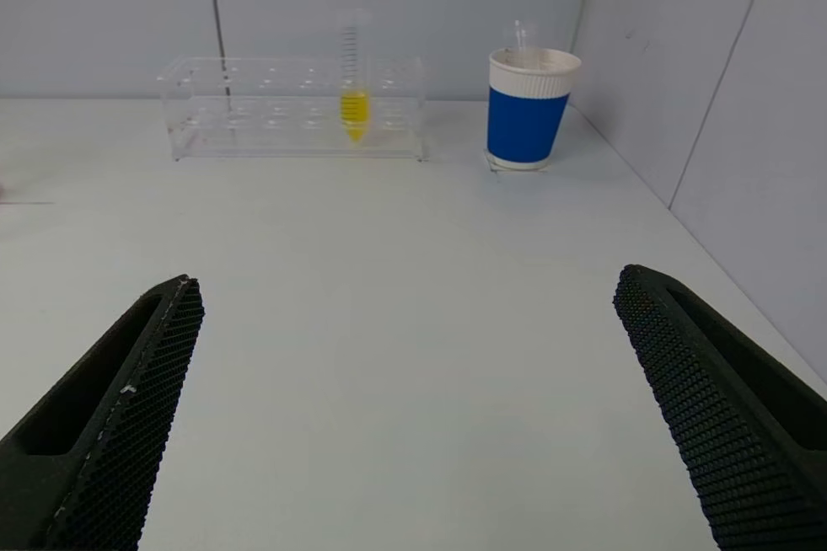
Determine the physical width of the blue paper cup near (533, 72).
6.2 cm
